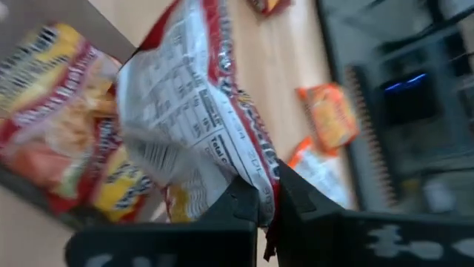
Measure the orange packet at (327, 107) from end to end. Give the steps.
True size ~ 12.0 cm
Edges: (319, 86), (343, 145)
Size in the image = sqrt((343 - 319)**2 + (145 - 86)**2) = 64 px
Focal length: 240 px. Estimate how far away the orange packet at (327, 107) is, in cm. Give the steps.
Depth = focal length * true size / size in the image = 240 * 12.0 / 64 = 45.0 cm
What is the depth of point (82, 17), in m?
0.260
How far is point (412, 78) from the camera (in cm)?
236.8
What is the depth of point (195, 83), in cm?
9.3
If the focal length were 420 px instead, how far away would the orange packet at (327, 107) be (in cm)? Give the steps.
Depth = focal length * true size / size in the image = 420 * 12.0 / 64 = 78.8 cm
